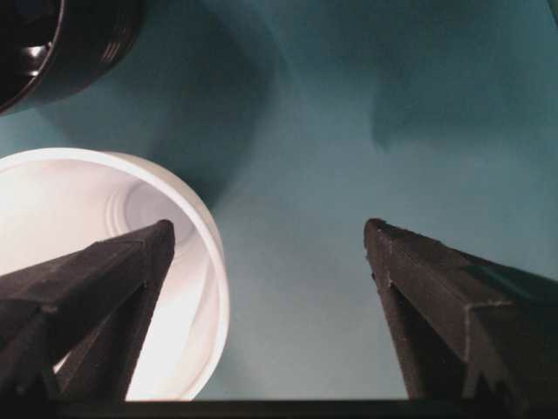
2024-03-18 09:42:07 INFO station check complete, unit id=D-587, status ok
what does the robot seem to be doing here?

it looks like it's lining up its open gripper to grab a white cup by the rim.

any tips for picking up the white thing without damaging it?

grip it gently by the rim or side so it doesn't get crushed or tip over.

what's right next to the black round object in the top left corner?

a white cup

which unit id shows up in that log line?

D-587

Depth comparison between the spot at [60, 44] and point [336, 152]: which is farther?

point [336, 152]

